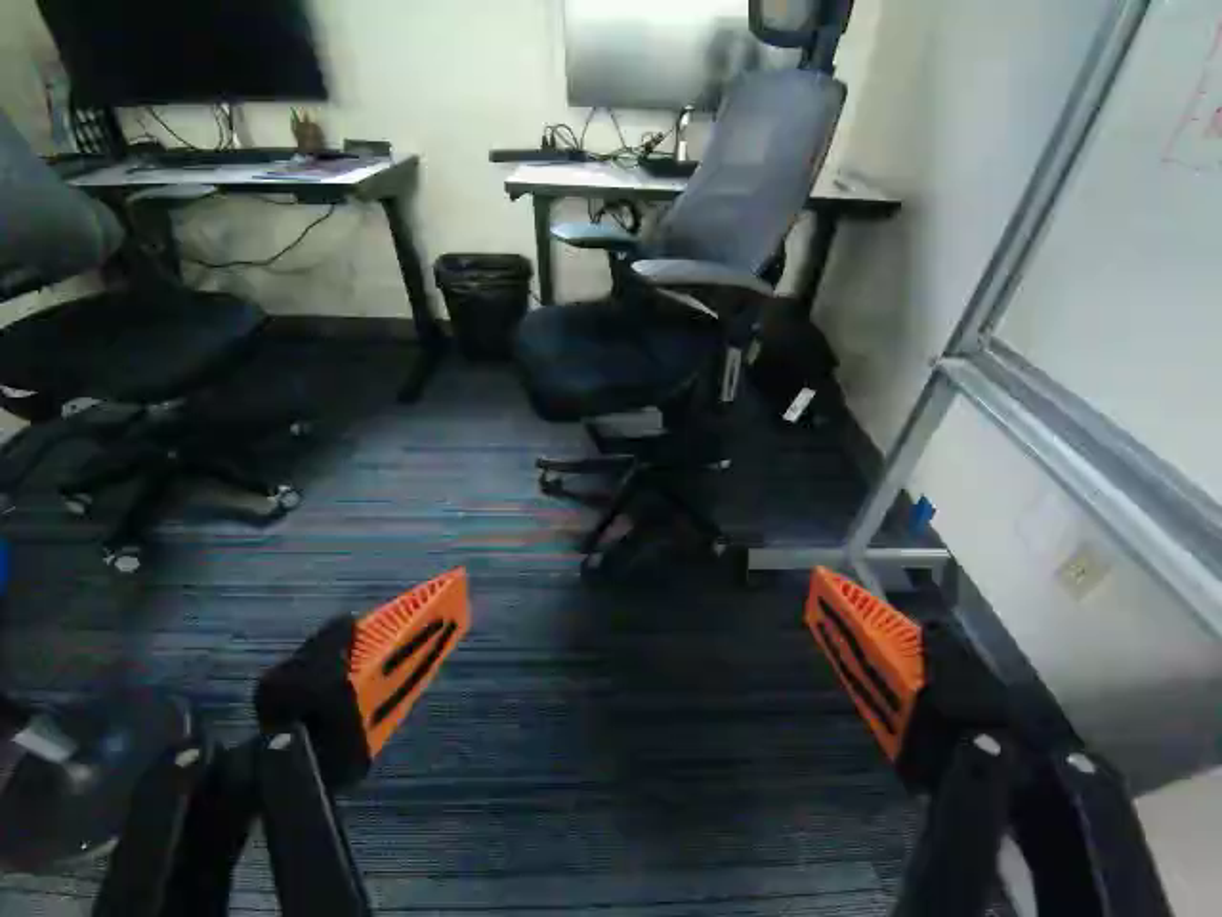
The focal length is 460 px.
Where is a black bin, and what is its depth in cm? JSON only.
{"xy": [485, 302], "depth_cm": 186.2}
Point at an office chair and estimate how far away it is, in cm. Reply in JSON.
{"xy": [671, 354], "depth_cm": 102.1}
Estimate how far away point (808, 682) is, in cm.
102.2
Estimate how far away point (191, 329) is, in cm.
107.3
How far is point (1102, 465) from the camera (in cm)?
56.5
